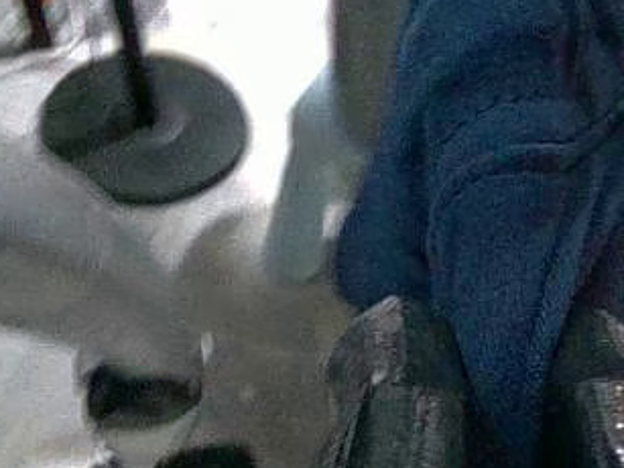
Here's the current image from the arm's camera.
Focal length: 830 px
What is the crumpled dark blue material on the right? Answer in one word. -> Fabric
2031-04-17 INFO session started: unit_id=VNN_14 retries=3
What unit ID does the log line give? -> The unit ID is VNN_14.
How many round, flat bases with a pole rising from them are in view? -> There is one round, flat base with a pole.
Is the point at (330, 94) nearer the camera than the point at (604, 218), or is it the reverse? -> That's the point at (604, 218).
Quick one: depth of the navy cloth @ (553, 135)? -> The navy cloth @ (553, 135) sits about 9.9 cm away.
If I drew a straight line from the point at (309, 186) to the navy cloth @ (553, 135), how long would it be? -> Best guess: 89.6 cm.
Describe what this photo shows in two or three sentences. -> A crumpled piece of dark blue fabric hangs on the right side, with dark gripper fingers at the bottom edge around it. On the left, a round dark base with a pole stands on a pale, shiny floor. The picture is blurry and grainy, with bright glare near the top.
please estimate depth for the point at (155, 326) -> The depth is 61.9 cm.
